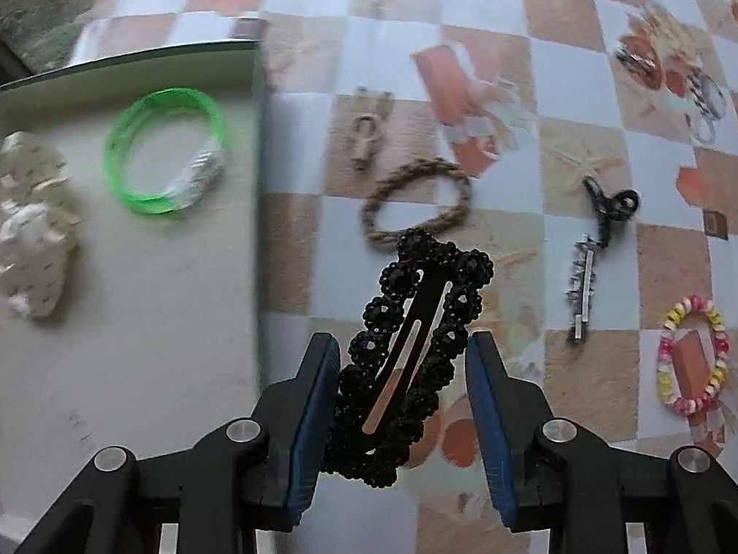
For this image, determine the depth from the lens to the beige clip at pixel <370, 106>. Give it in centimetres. 26.6 centimetres
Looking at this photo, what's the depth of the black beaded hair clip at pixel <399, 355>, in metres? 0.119 metres
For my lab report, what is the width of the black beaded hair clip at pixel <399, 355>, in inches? 1.1 inches
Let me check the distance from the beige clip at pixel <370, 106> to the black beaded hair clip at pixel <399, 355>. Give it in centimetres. 18.3 centimetres
